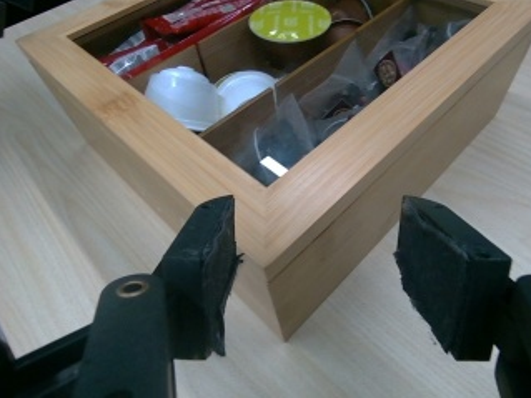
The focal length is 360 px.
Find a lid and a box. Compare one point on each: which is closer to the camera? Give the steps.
Lid: at (290, 20), depth ≈ 23.1 cm
Box: at (313, 218), depth ≈ 12.7 cm
Comparison: 12.7 < 23.1
Closer to the camera: box
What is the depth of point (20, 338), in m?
0.198
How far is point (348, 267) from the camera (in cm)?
19.4
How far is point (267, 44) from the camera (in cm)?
22.7
